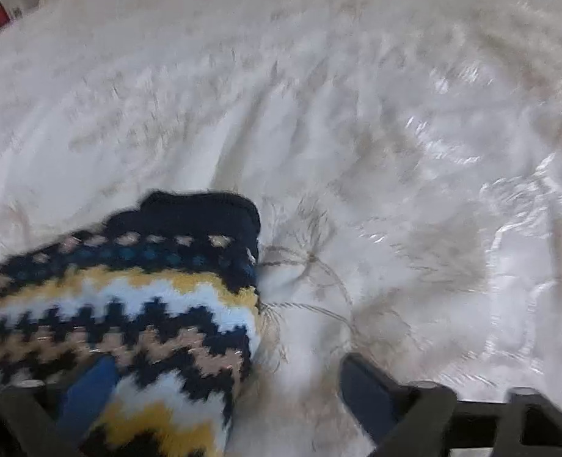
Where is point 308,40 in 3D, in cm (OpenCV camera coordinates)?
(2.9, -18.0, 41.0)

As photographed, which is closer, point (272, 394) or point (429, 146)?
point (272, 394)

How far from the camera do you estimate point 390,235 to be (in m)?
0.22

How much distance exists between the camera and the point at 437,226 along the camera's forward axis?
0.21 metres

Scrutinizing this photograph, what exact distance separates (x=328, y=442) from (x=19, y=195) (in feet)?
1.08

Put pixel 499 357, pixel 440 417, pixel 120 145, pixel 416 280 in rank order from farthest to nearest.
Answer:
pixel 120 145
pixel 416 280
pixel 499 357
pixel 440 417

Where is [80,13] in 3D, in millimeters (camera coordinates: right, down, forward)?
(-401, -459, 809)

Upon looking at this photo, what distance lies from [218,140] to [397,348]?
20.5 centimetres

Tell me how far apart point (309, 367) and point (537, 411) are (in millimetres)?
102

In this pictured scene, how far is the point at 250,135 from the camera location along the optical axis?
1.014 feet

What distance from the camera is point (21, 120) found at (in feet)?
1.52

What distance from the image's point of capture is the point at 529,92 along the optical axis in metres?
0.28

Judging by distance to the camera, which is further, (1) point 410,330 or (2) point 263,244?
(2) point 263,244

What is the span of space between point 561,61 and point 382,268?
0.25 metres

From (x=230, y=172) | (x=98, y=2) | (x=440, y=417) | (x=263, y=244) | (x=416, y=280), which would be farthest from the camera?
(x=98, y=2)

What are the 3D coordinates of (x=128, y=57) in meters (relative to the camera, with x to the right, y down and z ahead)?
(-0.179, -0.210, 0.503)

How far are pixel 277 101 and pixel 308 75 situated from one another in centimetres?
4.3

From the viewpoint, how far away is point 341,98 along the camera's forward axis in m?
0.32

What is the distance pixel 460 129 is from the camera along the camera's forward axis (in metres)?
0.26

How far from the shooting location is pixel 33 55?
27.11 inches

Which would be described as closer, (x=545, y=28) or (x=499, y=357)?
(x=499, y=357)

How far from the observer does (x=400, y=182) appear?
9.51 inches

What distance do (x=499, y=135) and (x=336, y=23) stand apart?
0.24m
